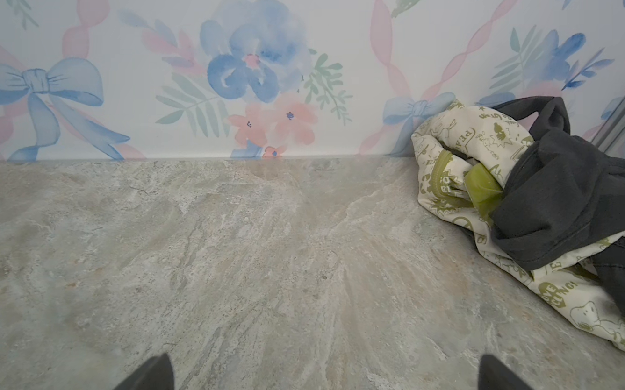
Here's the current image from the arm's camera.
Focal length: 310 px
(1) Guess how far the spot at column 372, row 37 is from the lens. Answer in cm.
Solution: 47.0 cm, roughly.
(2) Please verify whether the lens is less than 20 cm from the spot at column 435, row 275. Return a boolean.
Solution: False
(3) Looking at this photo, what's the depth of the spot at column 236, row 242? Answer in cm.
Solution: I'd say 38.8 cm.
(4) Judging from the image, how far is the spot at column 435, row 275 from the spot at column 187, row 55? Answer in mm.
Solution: About 425 mm, straight-line.
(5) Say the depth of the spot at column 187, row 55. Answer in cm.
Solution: The camera is 42.8 cm from the spot at column 187, row 55.
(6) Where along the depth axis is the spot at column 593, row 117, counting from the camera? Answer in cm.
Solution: Roughly 68.4 cm from the viewpoint.
